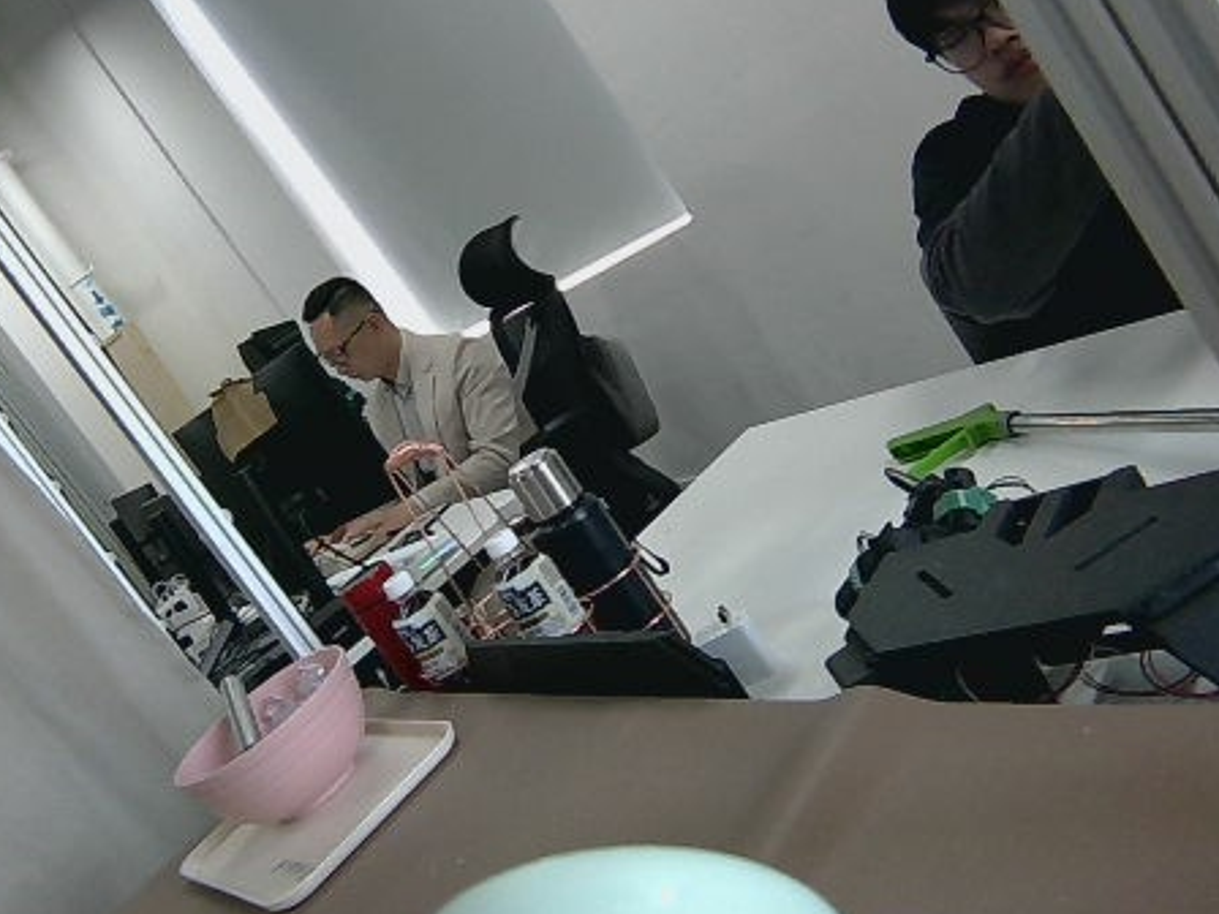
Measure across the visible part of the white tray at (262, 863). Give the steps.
True span ~ 25.2 cm
Opposite edges: (223, 891), (447, 723)
Span in the image = sqrt((447 - 223)**2 + (891 - 723)**2) = 280 px
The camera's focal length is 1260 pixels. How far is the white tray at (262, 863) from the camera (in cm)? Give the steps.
Distance = focal length * true span / span in the image = 1260 * 25.2 / 280 = 113.4 cm
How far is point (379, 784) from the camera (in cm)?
113.7
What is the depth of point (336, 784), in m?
1.180
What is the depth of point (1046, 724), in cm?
63.1
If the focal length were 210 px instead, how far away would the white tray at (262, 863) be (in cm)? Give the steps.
Distance = focal length * true span / span in the image = 210 * 25.2 / 280 = 18.9 cm
